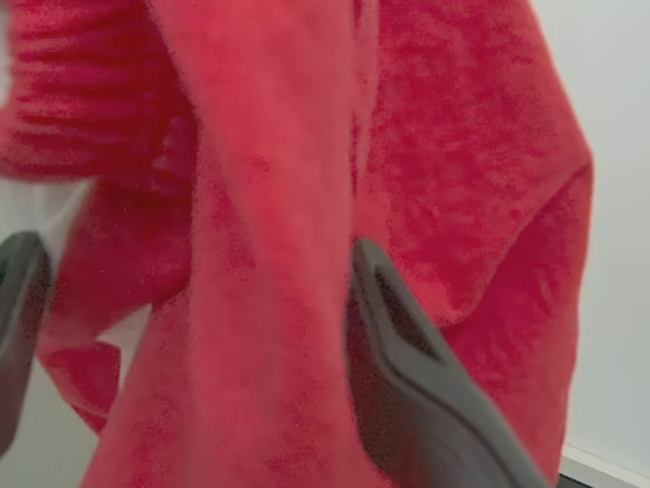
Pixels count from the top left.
What's the camera's distance to the point at <616, 451> in centimeters? Leave out the unit.
72.1
Estimate depth: the point at <565, 19>. Answer in centimeters. Leave out the unit.
57.4
I want to know how far the point at <612, 256> is from the camera. Answer in centimeters. Leave out the unit.
64.0
